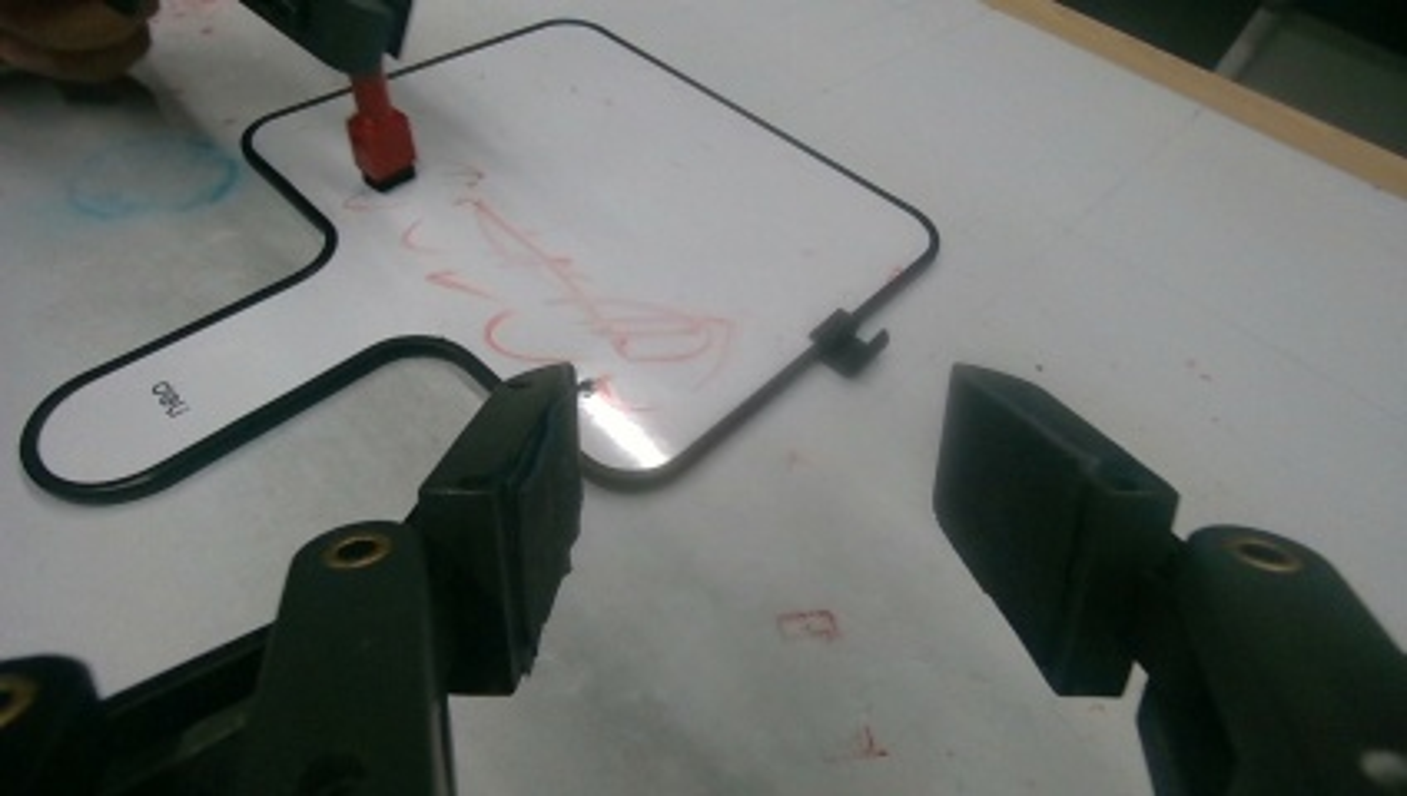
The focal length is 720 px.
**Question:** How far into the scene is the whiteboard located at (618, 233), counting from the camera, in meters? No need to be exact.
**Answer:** 0.24

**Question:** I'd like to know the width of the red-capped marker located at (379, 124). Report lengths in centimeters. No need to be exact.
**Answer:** 2

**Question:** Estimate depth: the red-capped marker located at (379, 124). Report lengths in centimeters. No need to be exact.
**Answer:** 22

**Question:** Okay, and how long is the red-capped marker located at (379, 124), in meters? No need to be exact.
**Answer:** 0.04

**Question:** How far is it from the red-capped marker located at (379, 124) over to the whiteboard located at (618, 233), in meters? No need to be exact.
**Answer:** 0.08

